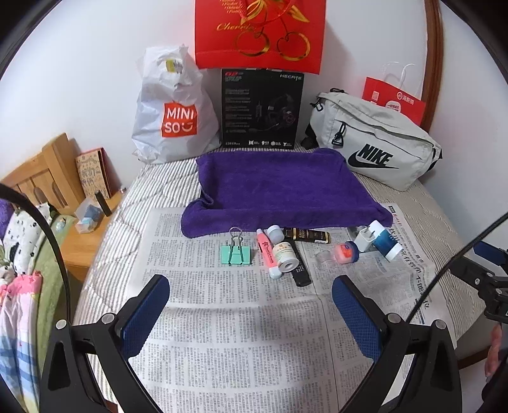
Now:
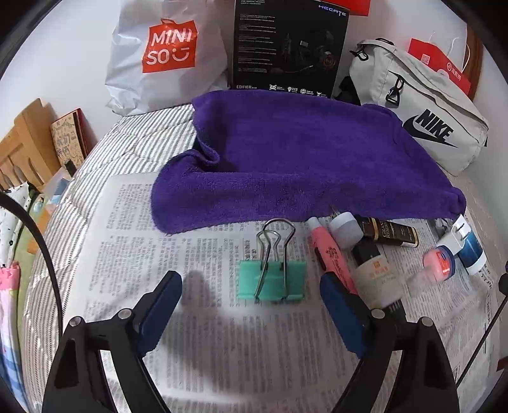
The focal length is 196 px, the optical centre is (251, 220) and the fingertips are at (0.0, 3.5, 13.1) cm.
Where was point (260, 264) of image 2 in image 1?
[230, 247]
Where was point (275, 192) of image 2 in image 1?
[239, 217]
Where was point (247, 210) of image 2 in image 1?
[226, 227]
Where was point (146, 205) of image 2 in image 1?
[176, 224]
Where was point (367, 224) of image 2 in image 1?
[289, 231]
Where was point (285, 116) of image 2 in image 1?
[255, 168]
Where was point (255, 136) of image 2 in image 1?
[235, 185]
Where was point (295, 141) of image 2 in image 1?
[258, 186]
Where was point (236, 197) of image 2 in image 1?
[221, 220]
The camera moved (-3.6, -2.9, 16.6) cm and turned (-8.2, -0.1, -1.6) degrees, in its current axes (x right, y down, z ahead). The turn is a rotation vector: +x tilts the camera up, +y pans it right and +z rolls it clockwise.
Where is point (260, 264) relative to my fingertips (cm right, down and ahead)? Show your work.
Match in image 1: (230, 247)
Lens distortion: small
Corrected for the turn = (230, 247) rotated by (8.2, 0.1, 1.6) degrees = (230, 218)
Disparity in y = 218 - 264 = -46 px
Pixels from centre = 218 - 220 = -2 px
Depth = (focal length * move down - pixels from centre * move ahead) / disparity = (196 * (-2.9) - (-2) * 16.6) / (-46) = (-568.4 - (-33.2)) / (-46) = -535.2 / (-46) = 11.6 cm
Right of the camera = (x - centre x) * depth / focal length = (260 - 251) * 11.6 / 196 = 0.5 cm
Down from the camera = (y - centre y) * depth / focal length = (264 - 220) * 11.6 / 196 = 2.6 cm
From the fingertips = (right, down, depth) - fingertips = (0.5, 2.6, 11.6) - (0.0, 3.5, 13.1) = (0.5, -0.9, -1.5) cm
Between the fingers? maybe
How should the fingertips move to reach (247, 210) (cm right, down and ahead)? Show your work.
Match in image 1: (226, 227)
Lens distortion: small
Corrected for the turn = (226, 227) rotated by (8.2, 0.1, 1.6) degrees = (226, 198)
Disparity in x = 226 - 247 = -21 px
Pixels from centre = 226 - 251 = -25 px
Depth = (focal length * move right - pixels from centre * move ahead) / disparity = (196 * (-3.6) - (-25) * 16.6) / (-21) = (-705.6 - (-415)) / (-21) = -290.6 / (-21) = 13.8 cm
Right of the camera = (x - centre x) * depth / focal length = (247 - 251) * 13.8 / 196 = -0.3 cm
Down from the camera = (y - centre y) * depth / focal length = (210 - 220) * 13.8 / 196 = -0.7 cm
From the fingertips = (right, down, depth) - fingertips = (-0.3, -0.7, 13.8) - (0.0, 3.5, 13.1) = (-0.3, -4.2, 0.7) cm
Between the fingers? no
